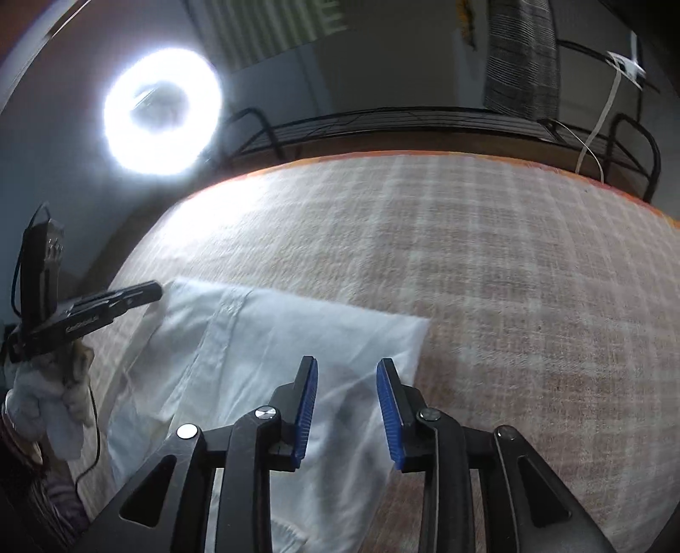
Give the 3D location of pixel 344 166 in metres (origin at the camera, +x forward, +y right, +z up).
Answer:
(0.356, 0.004, 0.191)

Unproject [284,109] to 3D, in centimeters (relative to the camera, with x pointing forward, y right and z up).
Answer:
(117.4, -32.6, 104.1)

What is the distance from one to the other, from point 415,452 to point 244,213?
385 mm

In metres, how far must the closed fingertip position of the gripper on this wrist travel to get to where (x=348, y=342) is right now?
0.043

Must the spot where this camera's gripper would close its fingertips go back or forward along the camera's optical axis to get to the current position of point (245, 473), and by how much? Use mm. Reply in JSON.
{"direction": "back", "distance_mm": 76}

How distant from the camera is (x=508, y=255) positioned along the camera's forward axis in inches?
7.68

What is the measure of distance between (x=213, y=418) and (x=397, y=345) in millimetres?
140

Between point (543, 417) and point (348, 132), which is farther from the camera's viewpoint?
point (348, 132)

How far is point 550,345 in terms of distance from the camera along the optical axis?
0.143 metres

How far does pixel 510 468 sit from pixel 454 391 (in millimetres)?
105

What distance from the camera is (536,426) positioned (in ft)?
0.385

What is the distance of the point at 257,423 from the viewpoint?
73 millimetres

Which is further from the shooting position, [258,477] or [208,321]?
[208,321]

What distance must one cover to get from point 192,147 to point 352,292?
506 millimetres

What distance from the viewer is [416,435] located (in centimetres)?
7.5

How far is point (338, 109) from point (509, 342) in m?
1.423

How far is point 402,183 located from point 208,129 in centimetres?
43.4

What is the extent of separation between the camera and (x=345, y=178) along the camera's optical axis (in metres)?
0.334

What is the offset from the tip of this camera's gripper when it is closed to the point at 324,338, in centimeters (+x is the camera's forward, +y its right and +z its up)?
(4.8, -1.3, 0.8)

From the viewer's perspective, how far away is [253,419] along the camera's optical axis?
7.5 cm

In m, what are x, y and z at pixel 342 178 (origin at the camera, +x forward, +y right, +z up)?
(0.336, 0.000, 0.161)

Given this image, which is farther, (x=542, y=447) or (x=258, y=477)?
(x=542, y=447)

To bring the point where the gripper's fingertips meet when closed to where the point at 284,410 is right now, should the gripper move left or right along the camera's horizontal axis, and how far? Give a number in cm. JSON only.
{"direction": "left", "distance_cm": 2.1}

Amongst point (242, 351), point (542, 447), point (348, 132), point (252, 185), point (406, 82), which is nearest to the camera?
point (542, 447)

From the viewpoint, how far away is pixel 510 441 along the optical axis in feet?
0.200

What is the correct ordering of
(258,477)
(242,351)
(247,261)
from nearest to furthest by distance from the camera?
(258,477) < (242,351) < (247,261)

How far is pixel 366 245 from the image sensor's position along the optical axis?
24.5 centimetres
